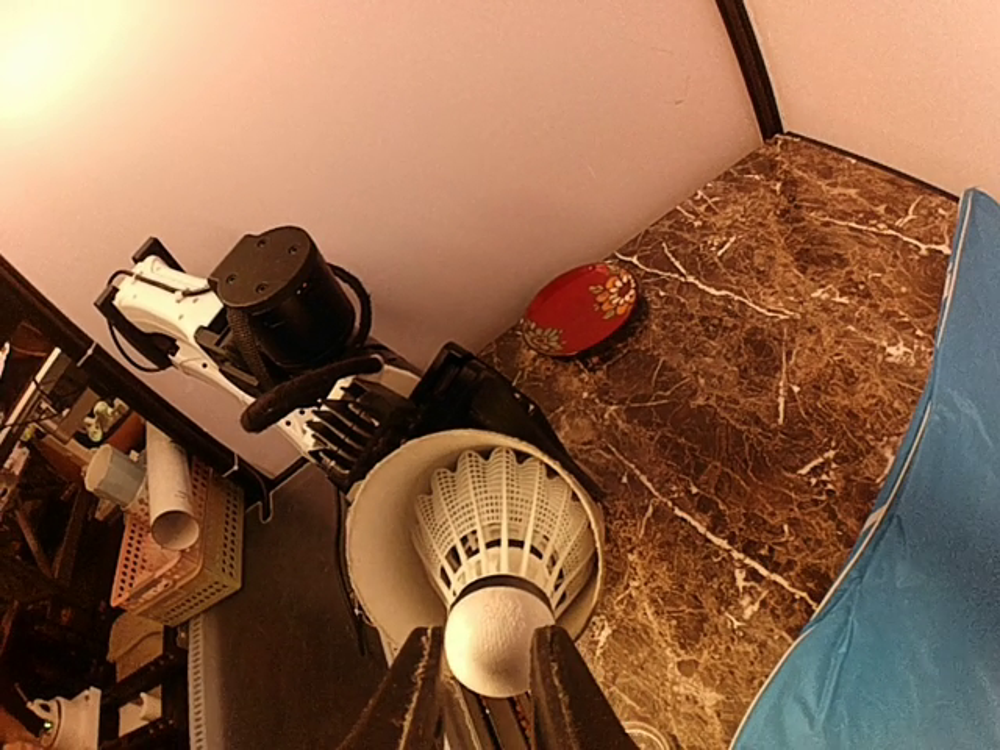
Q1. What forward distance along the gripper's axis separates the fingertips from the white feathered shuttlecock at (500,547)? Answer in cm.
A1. approximately 3.4 centimetres

